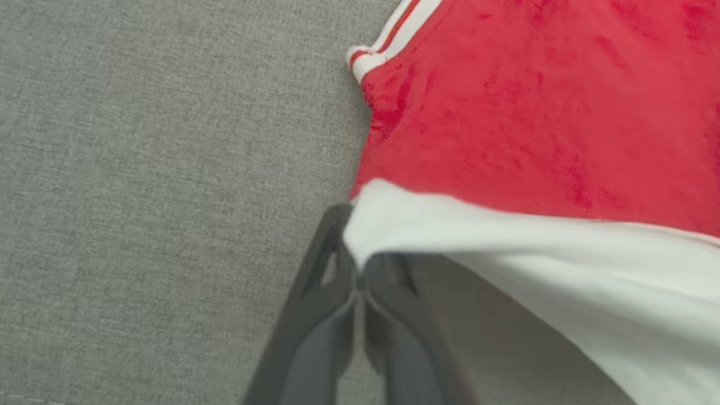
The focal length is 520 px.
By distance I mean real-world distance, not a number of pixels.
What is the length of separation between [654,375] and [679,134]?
13.5 cm

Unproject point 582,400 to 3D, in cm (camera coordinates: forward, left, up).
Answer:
(19.6, -8.3, -7.4)

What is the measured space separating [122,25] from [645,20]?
246 millimetres

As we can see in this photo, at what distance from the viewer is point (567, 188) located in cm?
20.6

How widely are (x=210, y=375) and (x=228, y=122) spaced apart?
0.095m

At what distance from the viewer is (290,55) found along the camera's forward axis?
0.218 meters

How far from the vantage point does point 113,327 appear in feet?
0.574

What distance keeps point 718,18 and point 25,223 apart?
1.086 feet

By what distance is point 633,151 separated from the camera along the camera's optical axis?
0.218 metres

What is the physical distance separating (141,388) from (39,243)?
0.202 feet

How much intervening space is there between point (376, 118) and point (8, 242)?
0.463ft

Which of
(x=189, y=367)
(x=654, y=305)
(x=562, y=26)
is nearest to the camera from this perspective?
(x=654, y=305)

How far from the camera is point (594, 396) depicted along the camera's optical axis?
19.7 cm

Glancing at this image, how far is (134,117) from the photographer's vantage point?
0.639ft

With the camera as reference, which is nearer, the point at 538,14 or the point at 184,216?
the point at 184,216

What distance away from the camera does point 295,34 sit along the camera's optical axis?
222 mm

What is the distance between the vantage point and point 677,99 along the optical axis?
241 mm

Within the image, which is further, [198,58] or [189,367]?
[198,58]

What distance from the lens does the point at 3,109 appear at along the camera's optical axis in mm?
187

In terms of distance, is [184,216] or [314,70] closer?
[184,216]

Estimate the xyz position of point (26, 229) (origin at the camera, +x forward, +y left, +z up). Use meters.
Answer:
(0.176, 0.117, -0.010)

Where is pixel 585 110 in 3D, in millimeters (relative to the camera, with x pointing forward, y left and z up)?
(222, -96, 39)

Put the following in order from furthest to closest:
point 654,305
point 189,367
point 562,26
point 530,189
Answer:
point 562,26 → point 530,189 → point 189,367 → point 654,305
